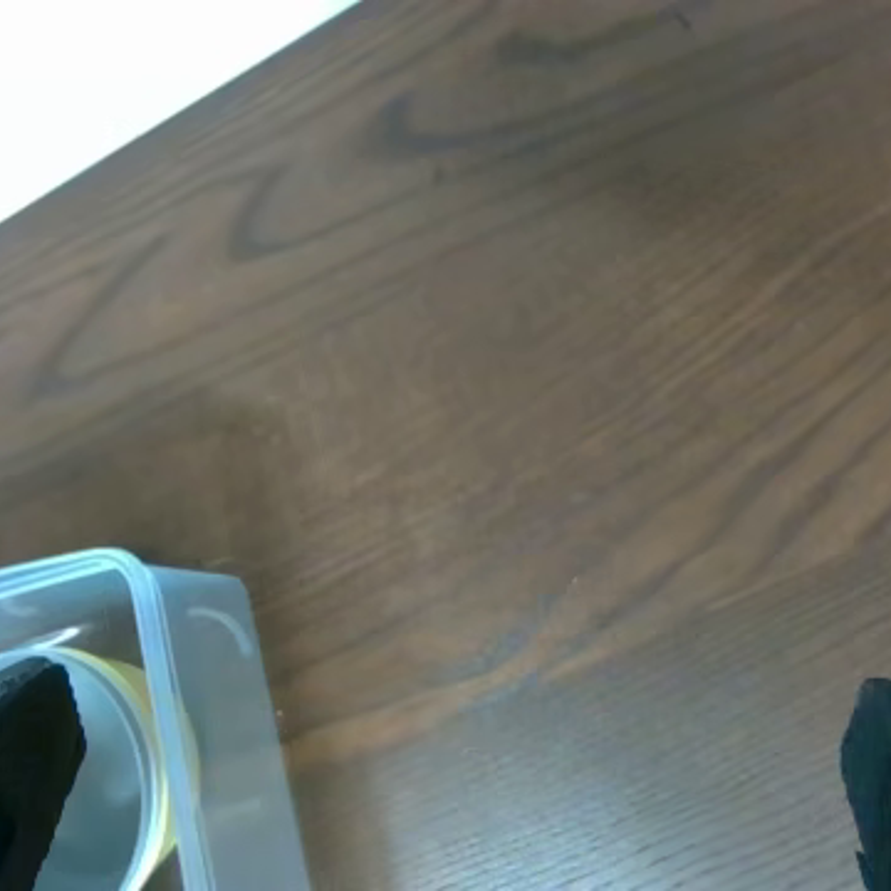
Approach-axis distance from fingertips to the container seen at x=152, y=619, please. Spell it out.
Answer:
six inches
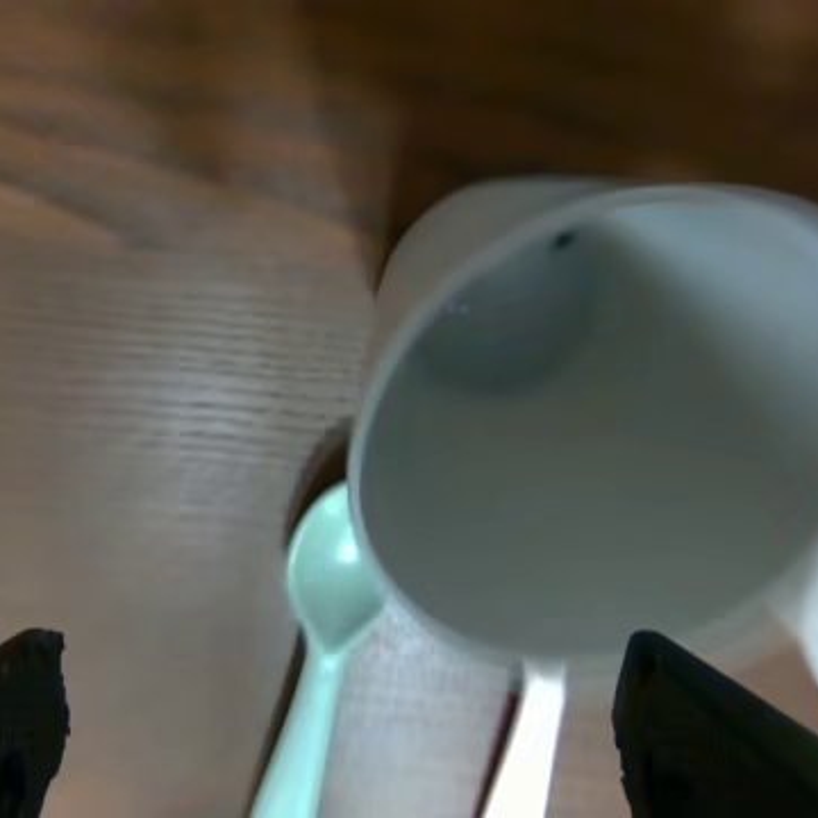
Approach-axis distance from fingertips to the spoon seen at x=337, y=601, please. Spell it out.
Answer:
four inches
